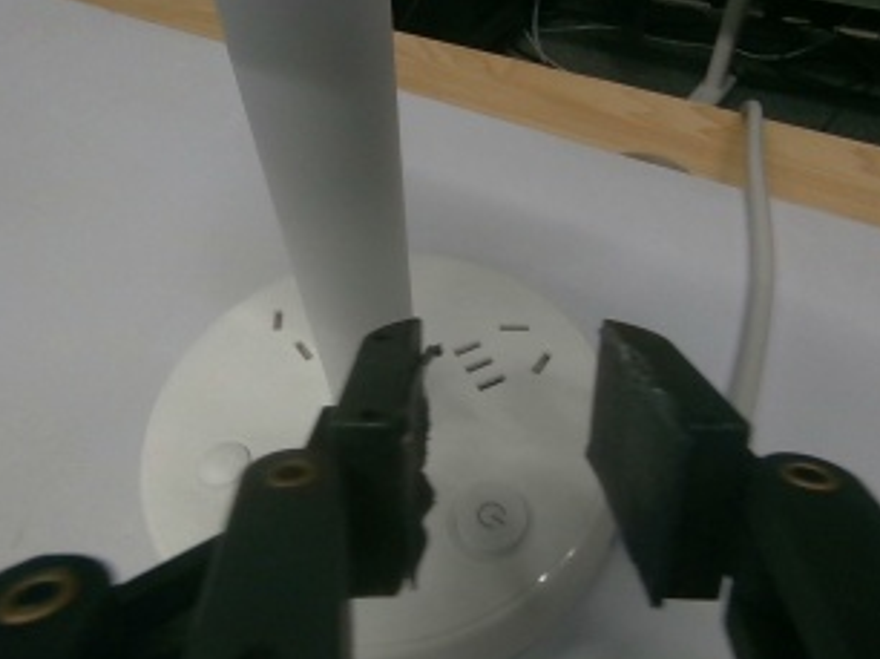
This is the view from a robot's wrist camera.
- Width of the round power button at (487, 507) please. Give it in centimetres. Digits only.
= 1.6
